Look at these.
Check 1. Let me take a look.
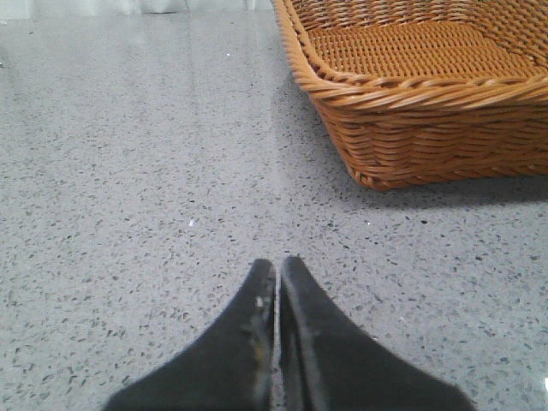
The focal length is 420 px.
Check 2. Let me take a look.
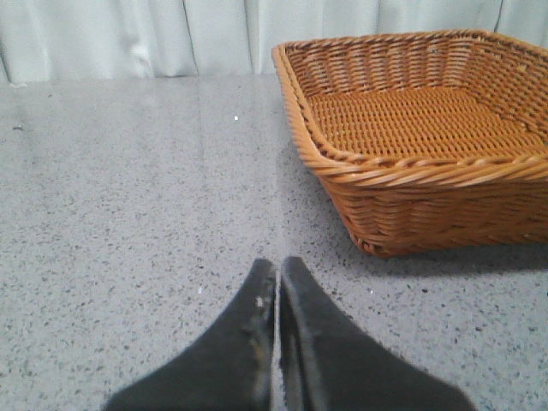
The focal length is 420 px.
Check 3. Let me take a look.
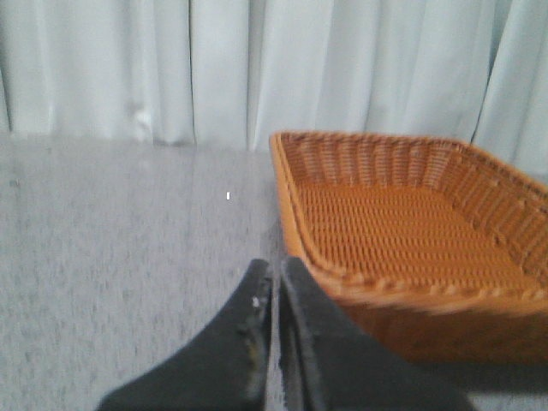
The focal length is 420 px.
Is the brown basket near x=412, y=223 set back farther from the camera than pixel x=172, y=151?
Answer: No
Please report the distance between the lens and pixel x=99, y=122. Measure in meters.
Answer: 0.650 metres
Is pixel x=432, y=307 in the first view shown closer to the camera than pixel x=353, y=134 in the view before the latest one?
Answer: Yes
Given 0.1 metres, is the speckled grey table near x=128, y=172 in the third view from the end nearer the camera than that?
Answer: No
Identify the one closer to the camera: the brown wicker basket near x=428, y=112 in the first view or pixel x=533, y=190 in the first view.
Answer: The brown wicker basket near x=428, y=112 in the first view
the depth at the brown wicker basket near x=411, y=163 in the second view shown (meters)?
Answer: 0.185 metres
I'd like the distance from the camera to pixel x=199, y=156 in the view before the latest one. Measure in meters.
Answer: 0.372 metres
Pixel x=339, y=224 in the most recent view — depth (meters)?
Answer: 0.398 metres
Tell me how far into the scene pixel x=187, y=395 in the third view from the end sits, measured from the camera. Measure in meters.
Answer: 0.052 metres
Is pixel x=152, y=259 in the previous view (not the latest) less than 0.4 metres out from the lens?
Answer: Yes
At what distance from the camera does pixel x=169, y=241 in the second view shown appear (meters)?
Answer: 0.258 metres
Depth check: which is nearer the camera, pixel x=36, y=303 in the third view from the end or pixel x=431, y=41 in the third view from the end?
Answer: Pixel x=36, y=303 in the third view from the end
